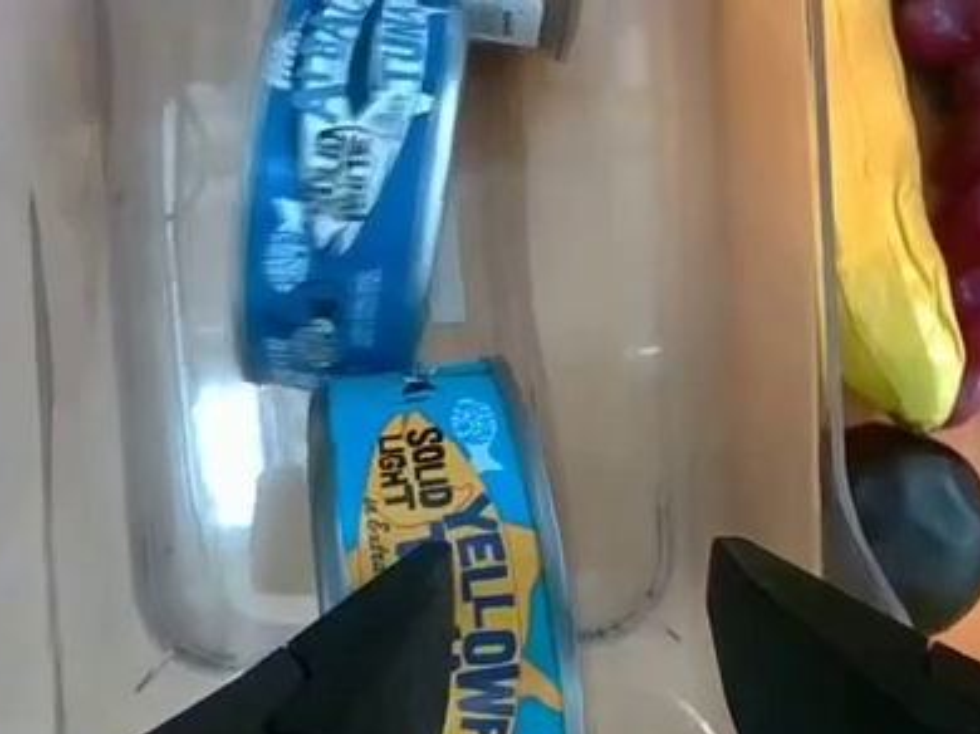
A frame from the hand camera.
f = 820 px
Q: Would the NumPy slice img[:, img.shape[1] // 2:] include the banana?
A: yes
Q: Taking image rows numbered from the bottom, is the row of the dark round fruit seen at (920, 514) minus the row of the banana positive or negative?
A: negative
